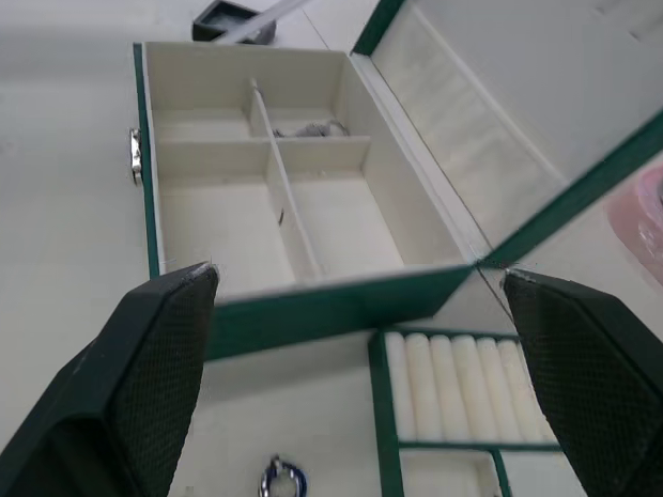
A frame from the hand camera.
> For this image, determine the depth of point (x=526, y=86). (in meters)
0.238 meters
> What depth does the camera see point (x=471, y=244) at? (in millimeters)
249 millimeters
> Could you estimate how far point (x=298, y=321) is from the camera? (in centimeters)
22.2 centimeters
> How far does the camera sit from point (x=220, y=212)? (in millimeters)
289 millimeters
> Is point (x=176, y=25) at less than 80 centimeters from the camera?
yep
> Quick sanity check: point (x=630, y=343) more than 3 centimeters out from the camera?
yep
